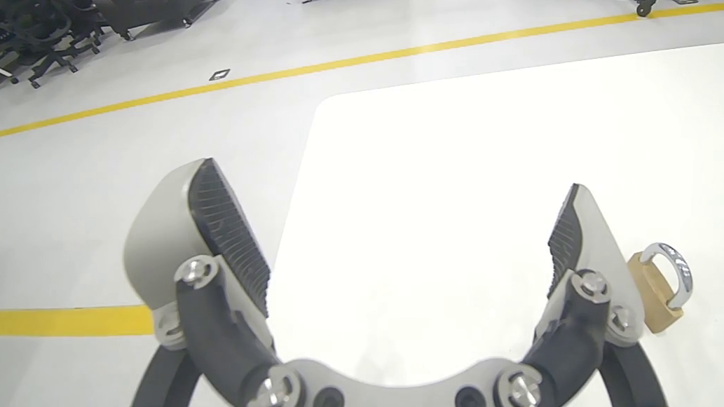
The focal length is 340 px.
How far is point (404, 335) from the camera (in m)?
0.244
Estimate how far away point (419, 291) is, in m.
0.265
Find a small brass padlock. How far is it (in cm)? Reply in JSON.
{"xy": [663, 304], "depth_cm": 20.0}
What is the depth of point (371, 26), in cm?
227.0
